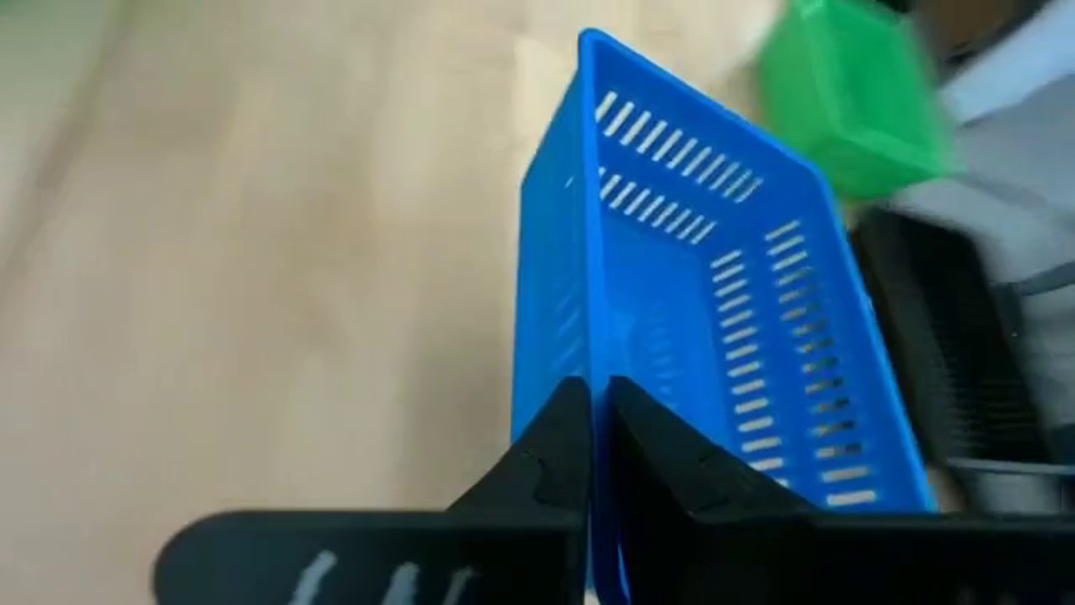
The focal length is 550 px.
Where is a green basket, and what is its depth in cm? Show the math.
Position in the image: (849, 57)
Opposite edges: (767, 121), (926, 67)
Span in pixels = √((926 - 767)² + (121 - 67)²) = 168 px
True span ≈ 13.2 cm
Depth = focal length × true span / span in pixels = 550 × 13.2 / 168 = 43.2 cm
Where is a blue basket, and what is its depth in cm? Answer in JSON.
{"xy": [692, 293], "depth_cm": 21.0}
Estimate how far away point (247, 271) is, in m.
0.22
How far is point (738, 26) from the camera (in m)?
0.44
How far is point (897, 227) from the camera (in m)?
0.33
